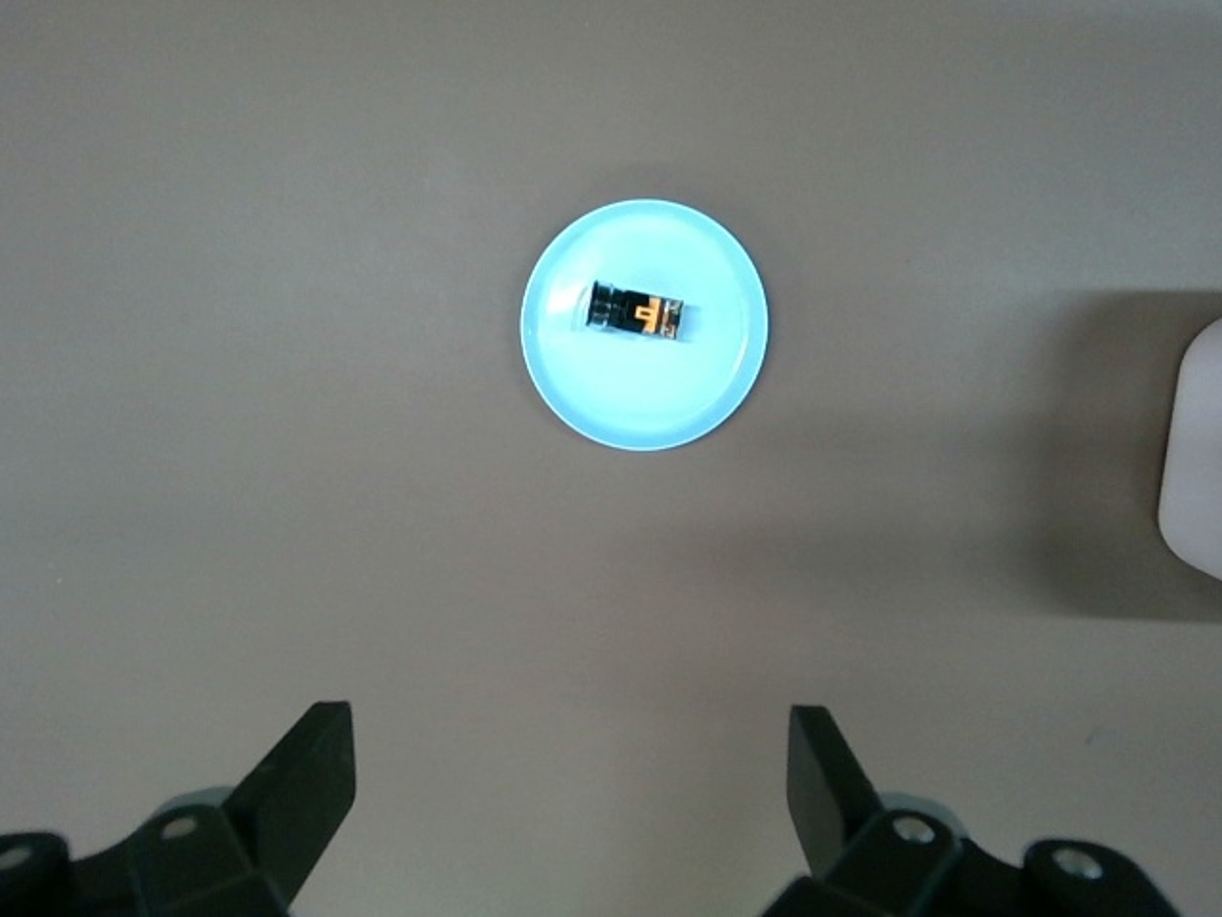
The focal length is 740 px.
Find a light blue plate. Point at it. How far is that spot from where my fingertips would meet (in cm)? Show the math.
Where the fingertips would meet: pixel (570, 746), depth ≈ 16.4 cm
Light blue plate: pixel (573, 390), depth ≈ 57.8 cm
Ahead = object depth − fingertip depth = 57.8 − 16.4 = 41.4 cm
Right of the fingertips ≈ -2.3 cm
Down from the fingertips ≈ -12.2 cm
Distance = √(ahead² + right² + down²) = √(41.4² + (-2.3)² + (-12.2)²) = 43.2 cm
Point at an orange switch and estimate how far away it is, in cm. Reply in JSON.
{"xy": [638, 312], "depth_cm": 53.4}
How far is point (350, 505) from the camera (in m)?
0.609
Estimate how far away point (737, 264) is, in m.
0.550
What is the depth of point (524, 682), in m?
0.626
